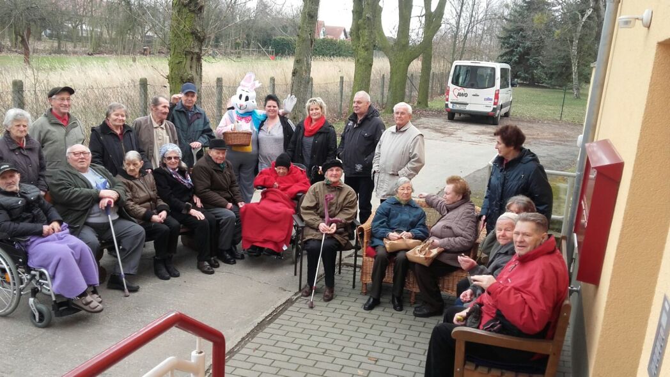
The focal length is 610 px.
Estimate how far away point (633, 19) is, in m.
3.667
